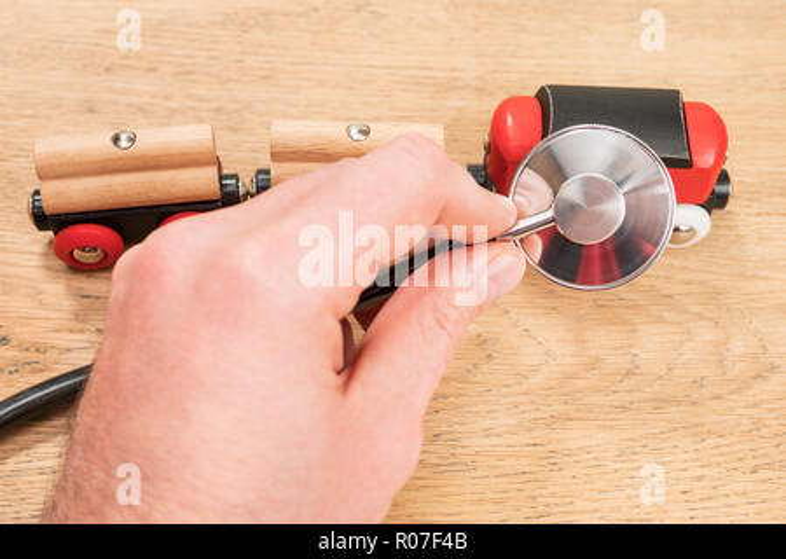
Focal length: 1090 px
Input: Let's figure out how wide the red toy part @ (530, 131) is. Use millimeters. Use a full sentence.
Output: To grasp the red toy part @ (530, 131), the gripper must open about 29 millimeters.
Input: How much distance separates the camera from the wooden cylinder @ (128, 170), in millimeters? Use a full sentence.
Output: The z-distance from the camera to the wooden cylinder @ (128, 170) is 314 millimeters.
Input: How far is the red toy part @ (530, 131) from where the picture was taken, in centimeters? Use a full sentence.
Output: The distance between the lens and the red toy part @ (530, 131) is 31.6 centimeters.
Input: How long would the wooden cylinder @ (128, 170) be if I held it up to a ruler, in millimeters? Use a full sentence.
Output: The span of the wooden cylinder @ (128, 170) along its longest direction is 51 millimeters.
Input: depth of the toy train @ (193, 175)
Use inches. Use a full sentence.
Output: The toy train @ (193, 175) lies at roughly 12.5 inches from the camera.
